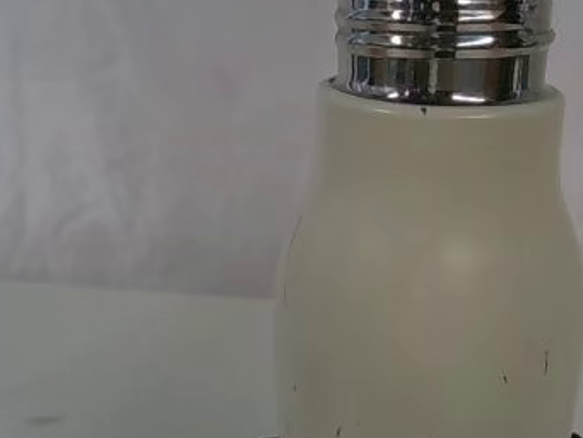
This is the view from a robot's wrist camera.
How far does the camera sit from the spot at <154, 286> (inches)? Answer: 24.0 inches
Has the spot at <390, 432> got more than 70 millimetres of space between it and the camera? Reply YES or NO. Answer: YES
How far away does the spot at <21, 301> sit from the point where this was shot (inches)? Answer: 21.0 inches
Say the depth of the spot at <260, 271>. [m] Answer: 0.576 metres
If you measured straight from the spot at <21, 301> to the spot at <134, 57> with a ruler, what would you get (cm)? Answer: 20.3 centimetres
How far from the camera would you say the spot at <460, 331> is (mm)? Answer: 115 millimetres
